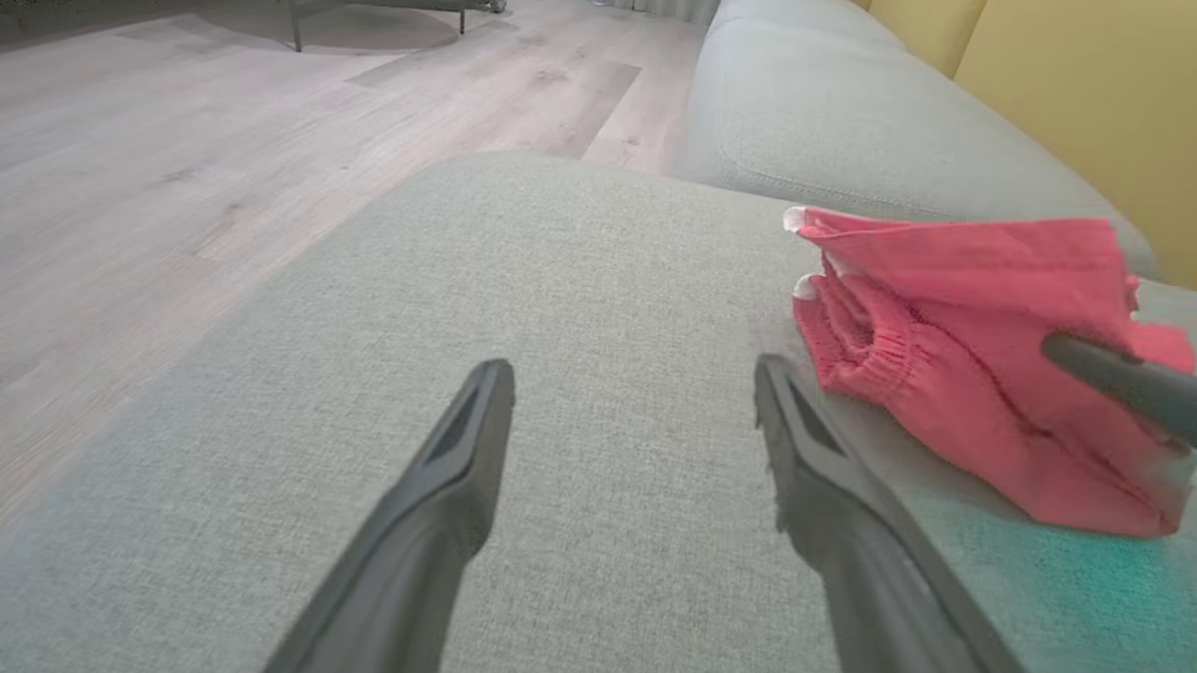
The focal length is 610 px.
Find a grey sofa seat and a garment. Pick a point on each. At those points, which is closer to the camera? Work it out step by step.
Grey sofa seat: pixel (582, 269), depth ≈ 36.4 cm
Garment: pixel (932, 306), depth ≈ 26.3 cm
Depths: 26.3 < 36.4
Closer to the camera: garment
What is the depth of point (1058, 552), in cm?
24.5
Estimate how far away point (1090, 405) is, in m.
0.234
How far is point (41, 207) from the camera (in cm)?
97.0
